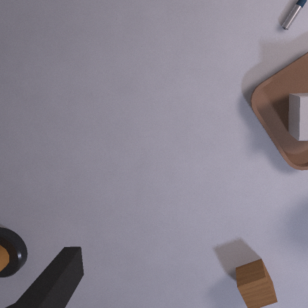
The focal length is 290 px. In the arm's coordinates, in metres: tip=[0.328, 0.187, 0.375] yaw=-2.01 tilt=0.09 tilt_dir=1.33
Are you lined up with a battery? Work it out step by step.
Battery: pixel (294, 13)
Going straight down, the gripper lands at: (213, 131)
Offset right in the image: about 0.109 m
Offset up in the image: about 0.165 m
Image right, in the arm's axes = (cos(yaw), sin(yaw)) = (cos(-2.01), sin(-2.01)) = (-0.425, -0.905)
Image up, in the arm's axes = (-sin(yaw), cos(yaw)) = (0.905, -0.425)
Move = offset right * image right + offset up * image up = 0.109 * (-0.425, -0.905) + 0.165 * (0.905, -0.425) = (0.103, -0.169) m
Goal = tip + move = (0.328, 0.187) + (0.103, -0.169) = (0.431, 0.018) m
Distance to move = sqrt(0.103^2 + (-0.169)^2) = 0.198 m
Lined up (within 0.02 m)? 0.198 >= 0.02, so no
